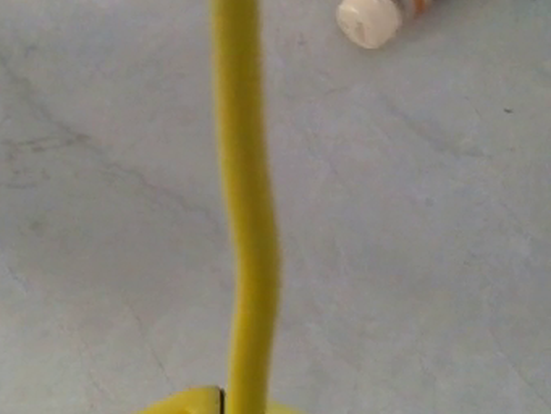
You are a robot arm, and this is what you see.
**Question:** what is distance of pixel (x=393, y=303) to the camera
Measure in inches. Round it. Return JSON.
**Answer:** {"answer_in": 13}

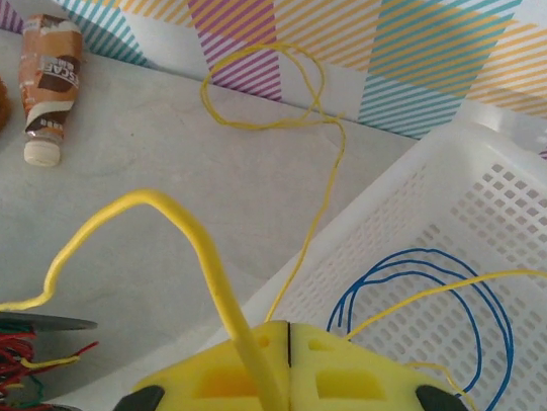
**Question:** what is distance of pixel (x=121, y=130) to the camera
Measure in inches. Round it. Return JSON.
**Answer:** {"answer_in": 18}

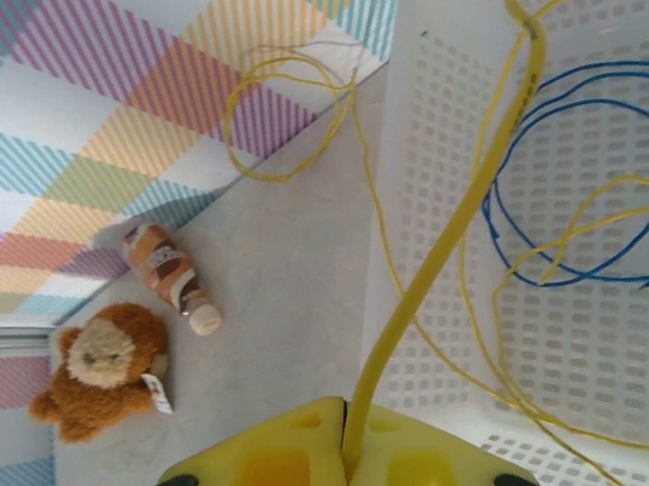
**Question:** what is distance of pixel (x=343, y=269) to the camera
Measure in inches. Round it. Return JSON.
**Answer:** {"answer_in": 17}

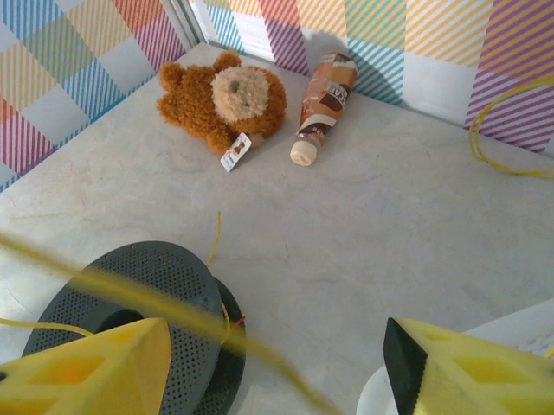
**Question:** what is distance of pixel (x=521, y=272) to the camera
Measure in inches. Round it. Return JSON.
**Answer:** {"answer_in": 12}

